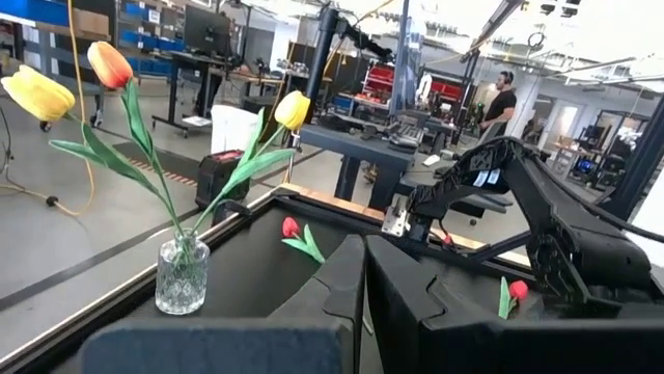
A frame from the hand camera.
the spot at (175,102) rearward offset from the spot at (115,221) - 6.9 ft.
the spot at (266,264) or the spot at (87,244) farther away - The spot at (87,244).
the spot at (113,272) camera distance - 5.6 ft.
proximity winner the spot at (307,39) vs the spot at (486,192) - The spot at (486,192).
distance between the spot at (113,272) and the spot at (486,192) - 6.1 ft.
